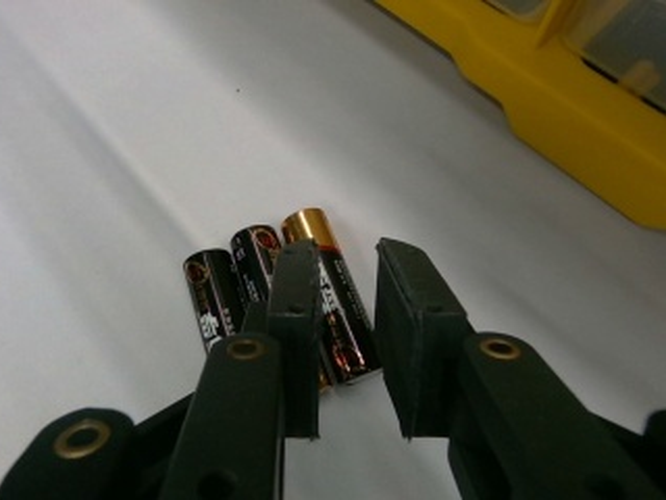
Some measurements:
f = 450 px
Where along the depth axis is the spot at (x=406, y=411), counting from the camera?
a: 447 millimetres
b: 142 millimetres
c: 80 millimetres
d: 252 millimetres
c
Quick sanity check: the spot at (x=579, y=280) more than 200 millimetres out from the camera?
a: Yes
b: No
b
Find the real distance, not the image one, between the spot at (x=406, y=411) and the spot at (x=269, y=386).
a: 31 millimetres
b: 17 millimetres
a
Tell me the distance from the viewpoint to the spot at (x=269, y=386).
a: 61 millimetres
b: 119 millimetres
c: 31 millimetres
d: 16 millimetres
a
